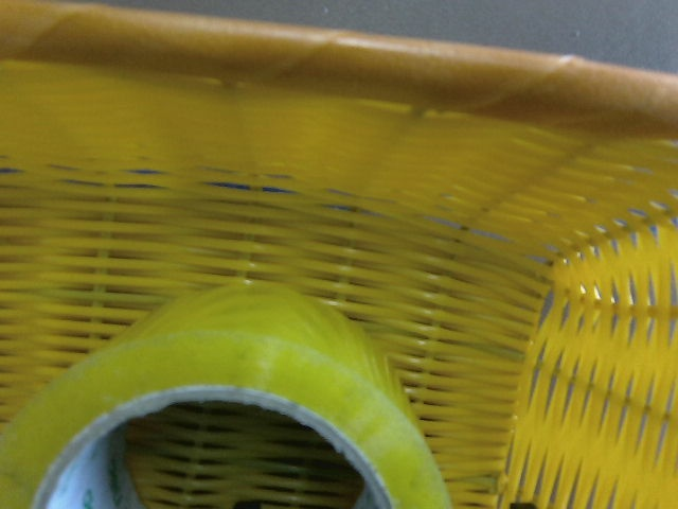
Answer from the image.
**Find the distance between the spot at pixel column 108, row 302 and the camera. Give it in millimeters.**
approximately 151 millimeters

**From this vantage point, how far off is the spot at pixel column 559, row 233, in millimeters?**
approximately 143 millimeters

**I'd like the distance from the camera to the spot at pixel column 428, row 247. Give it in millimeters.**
approximately 152 millimeters

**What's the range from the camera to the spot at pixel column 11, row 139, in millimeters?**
approximately 122 millimeters

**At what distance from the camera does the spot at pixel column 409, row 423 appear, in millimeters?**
approximately 108 millimeters

